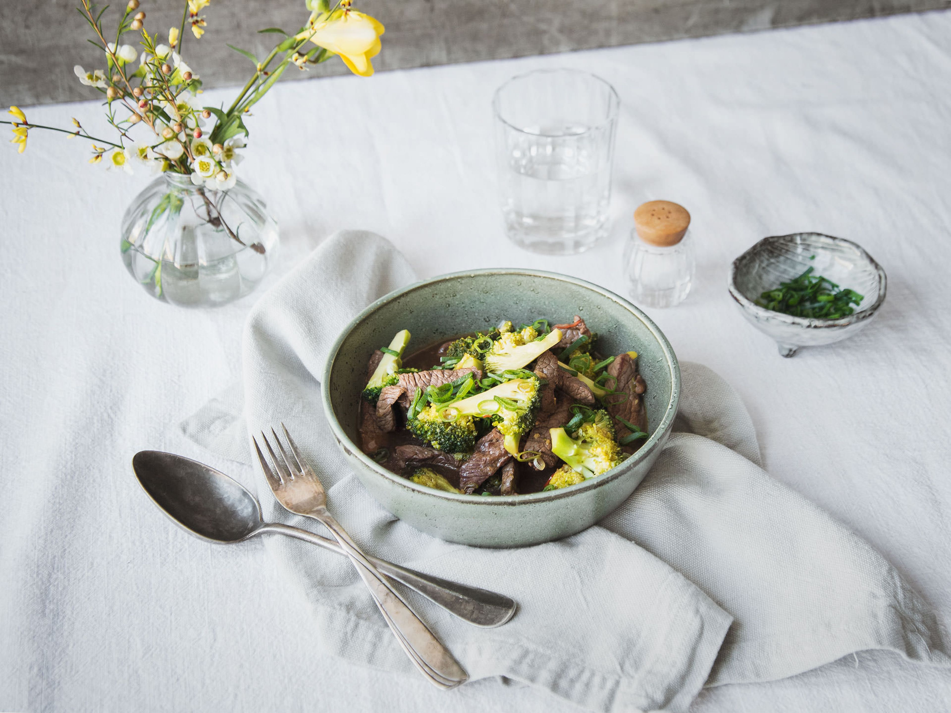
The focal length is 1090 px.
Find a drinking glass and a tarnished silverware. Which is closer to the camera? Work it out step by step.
Drinking glass: at (555, 159), depth ≈ 68.1 cm
Tarnished silverware: at (243, 522), depth ≈ 50.4 cm
Compare the depths: 50.4 < 68.1
Answer: tarnished silverware
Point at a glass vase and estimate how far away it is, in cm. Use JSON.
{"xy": [197, 241], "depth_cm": 59.7}
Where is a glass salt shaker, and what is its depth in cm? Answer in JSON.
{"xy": [659, 255], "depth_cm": 60.8}
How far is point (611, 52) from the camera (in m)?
0.87
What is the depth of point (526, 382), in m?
0.50
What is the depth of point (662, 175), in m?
0.73
